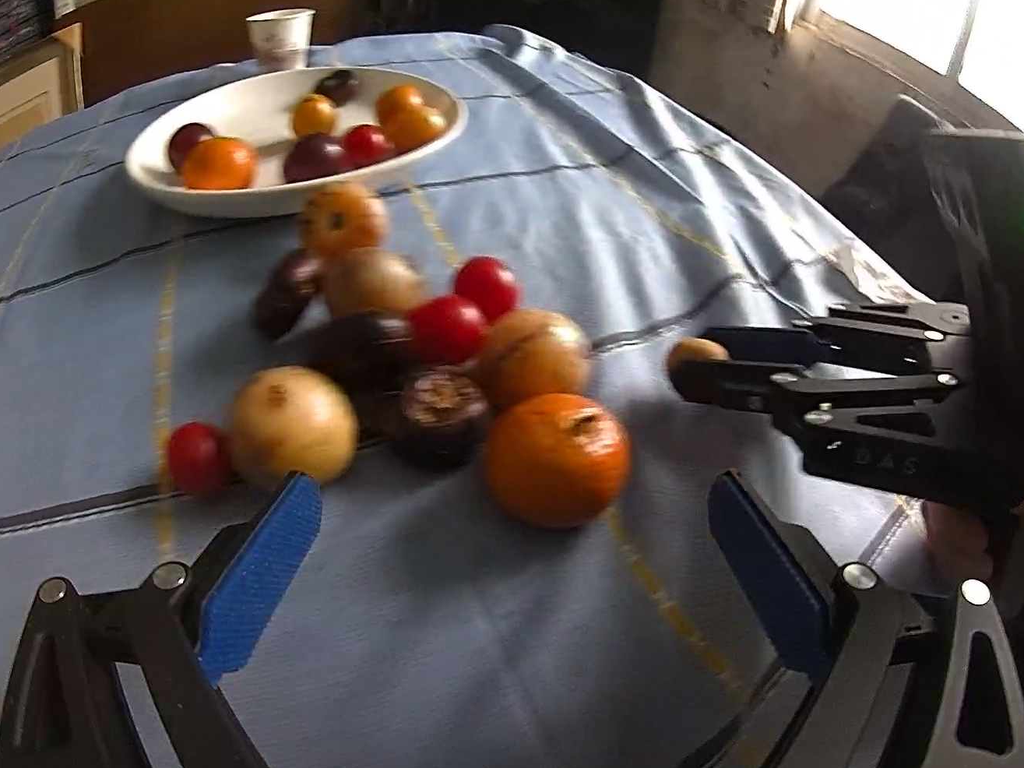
Would `dist(the red tomato located at (483, 278)) > dist(the paper cup located at (279, 36))` evaluate to true, with dist measured from the camera? No.
If the paper cup located at (279, 36) drifted to the left in the image and the orange located at (557, 454) didn't move, would the two get closer horizontally? No.
Should a gripper that must stay clear of the dark fruit located at (318, 155) avoid moving right from the orange located at (557, 454), as seen by the camera? No.
If the dark fruit located at (318, 155) were moved to exactly where the orange located at (557, 454) is, would it look smaller in the photo? No.
If the red tomato located at (483, 278) is towed to the right on screen, is it being pulled toward the paper cup located at (279, 36)? No.
Taking min over x of the image's centre point and the dark fruit located at (318, 155), which would be picked, the centre or the object? The object.
